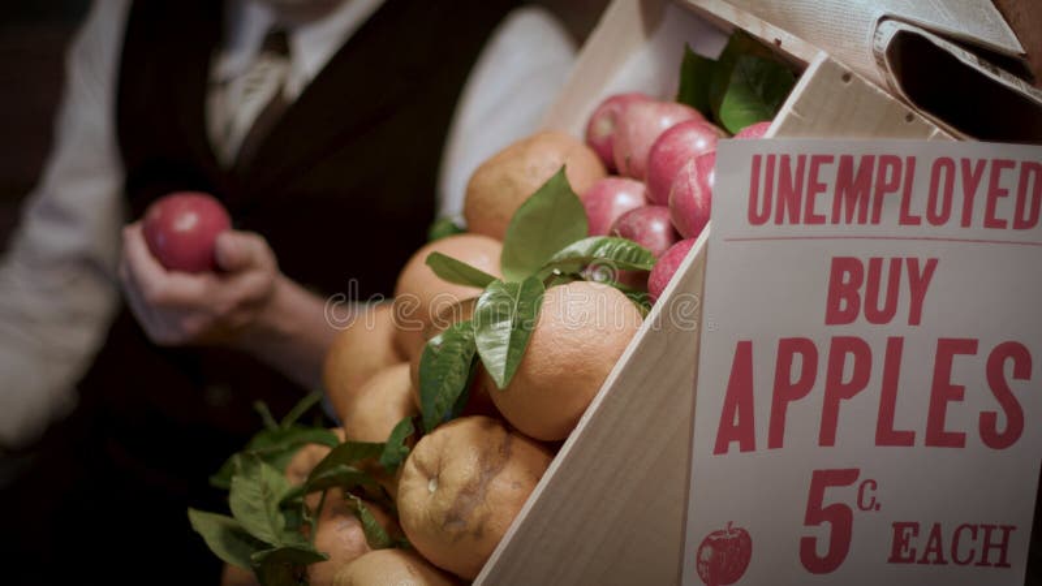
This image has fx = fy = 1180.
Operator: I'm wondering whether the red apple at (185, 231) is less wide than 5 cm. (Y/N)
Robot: N.
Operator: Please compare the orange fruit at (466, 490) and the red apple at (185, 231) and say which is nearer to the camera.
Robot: The orange fruit.
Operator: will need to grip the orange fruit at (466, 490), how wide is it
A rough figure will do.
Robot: 8 cm.
